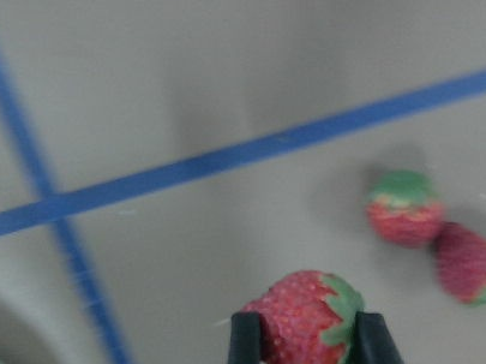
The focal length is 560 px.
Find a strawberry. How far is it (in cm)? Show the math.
Location: (309, 310)
Endpoints: (260, 319), (352, 338)
Size in the image = sqrt((352 - 260)^2 + (338 - 319)^2) = 94 px
True size: about 2.5 cm
Distance = focal length * true size / size in the image = 560 * 2.5 / 94 = 14.9 cm
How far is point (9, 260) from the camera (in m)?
0.222
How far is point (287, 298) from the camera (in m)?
0.152
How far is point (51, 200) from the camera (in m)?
0.219
